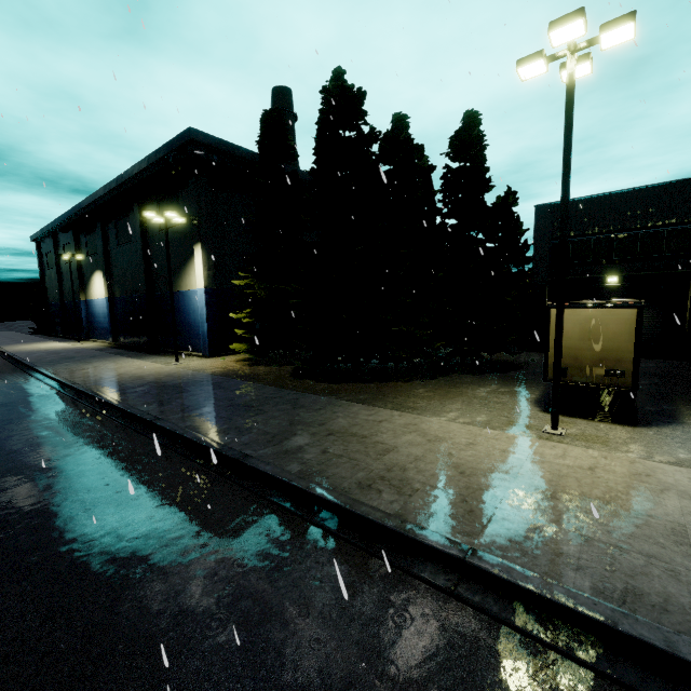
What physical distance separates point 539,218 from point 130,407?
2623cm

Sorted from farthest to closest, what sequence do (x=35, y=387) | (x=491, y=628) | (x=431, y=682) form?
(x=35, y=387) > (x=491, y=628) > (x=431, y=682)

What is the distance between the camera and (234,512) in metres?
6.54

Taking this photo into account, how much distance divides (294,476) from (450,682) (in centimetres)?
436

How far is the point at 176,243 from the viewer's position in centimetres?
2812

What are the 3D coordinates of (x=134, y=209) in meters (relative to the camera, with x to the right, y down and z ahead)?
(-19.10, -12.26, 31.27)

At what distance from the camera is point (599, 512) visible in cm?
580

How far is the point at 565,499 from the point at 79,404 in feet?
56.4

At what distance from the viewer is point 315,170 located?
669 inches

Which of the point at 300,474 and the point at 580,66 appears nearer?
the point at 300,474

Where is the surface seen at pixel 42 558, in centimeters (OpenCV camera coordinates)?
(-477, 336, 544)

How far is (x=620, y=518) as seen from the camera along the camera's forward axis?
562 centimetres

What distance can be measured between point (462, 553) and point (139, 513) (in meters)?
5.83

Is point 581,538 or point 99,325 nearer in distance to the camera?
point 581,538

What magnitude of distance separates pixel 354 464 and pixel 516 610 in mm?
4047

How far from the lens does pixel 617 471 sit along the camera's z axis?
7.16m

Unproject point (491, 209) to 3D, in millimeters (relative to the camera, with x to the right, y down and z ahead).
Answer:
(7979, -7390, 18844)

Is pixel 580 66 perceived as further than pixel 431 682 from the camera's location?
Yes

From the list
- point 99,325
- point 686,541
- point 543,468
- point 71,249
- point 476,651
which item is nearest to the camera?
point 476,651

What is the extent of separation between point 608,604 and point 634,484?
3624mm

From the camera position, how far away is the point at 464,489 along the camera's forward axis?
6617 mm

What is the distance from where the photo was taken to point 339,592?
4.65 m

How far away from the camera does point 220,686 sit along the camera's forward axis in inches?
139
